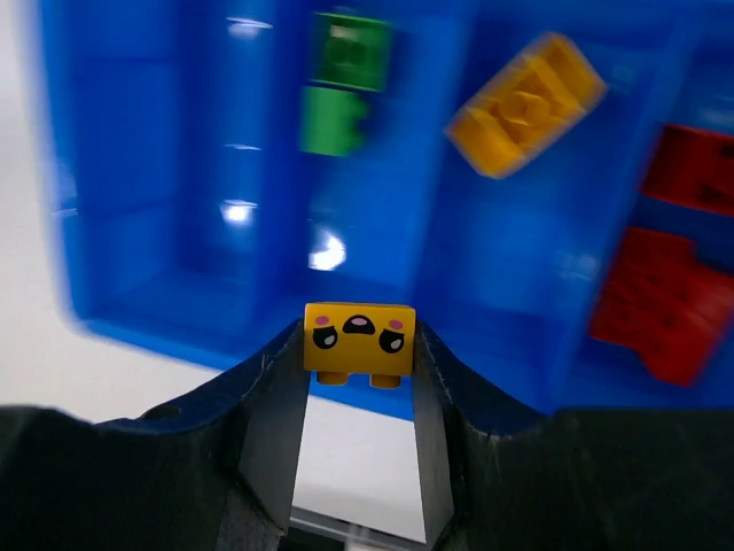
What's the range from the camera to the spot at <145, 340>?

Approx. 0.232 m.

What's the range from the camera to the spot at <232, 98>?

Approx. 0.261 m.

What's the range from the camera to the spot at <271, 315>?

Approx. 0.265 m.

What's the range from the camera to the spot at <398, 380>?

Approx. 0.137 m.

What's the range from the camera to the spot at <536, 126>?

Approx. 0.197 m.

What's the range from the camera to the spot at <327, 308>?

Approx. 0.135 m.

